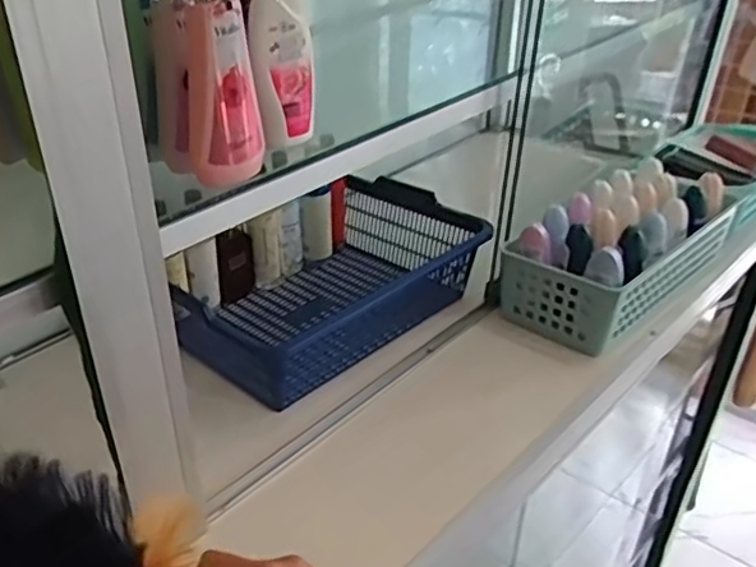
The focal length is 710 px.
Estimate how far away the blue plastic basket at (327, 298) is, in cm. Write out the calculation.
Edges: (206, 366), (458, 210)
Real size ≈ 32.7 cm
Size in the image = √((458 − 206)² + (366 − 210)²) = 296 px
Distance from the camera = focal length × real size ÷ size in the image = 710 × 32.7 ÷ 296 = 78.4 cm
